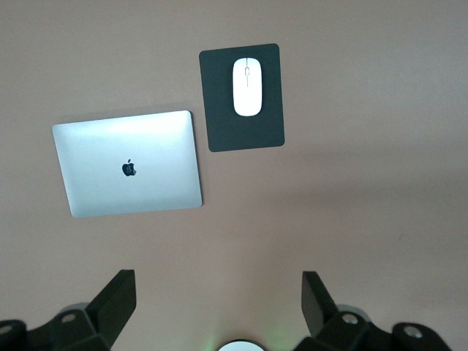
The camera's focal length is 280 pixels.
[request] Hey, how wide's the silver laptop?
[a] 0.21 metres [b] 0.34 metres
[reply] a
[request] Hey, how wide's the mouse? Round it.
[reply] 0.06 metres
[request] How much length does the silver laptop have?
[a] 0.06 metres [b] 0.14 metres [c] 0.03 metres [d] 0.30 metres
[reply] d
